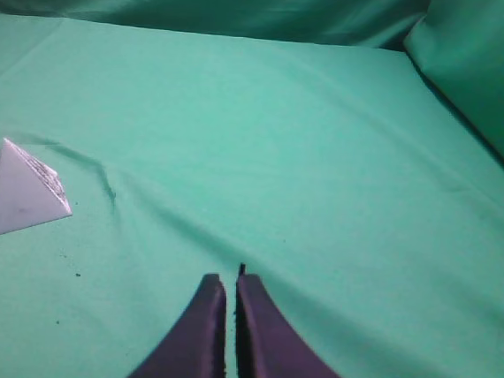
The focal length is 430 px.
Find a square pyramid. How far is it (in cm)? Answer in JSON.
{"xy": [21, 195], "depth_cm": 30.8}
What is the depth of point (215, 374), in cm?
7.6
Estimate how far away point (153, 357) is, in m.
0.076
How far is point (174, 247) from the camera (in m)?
0.304
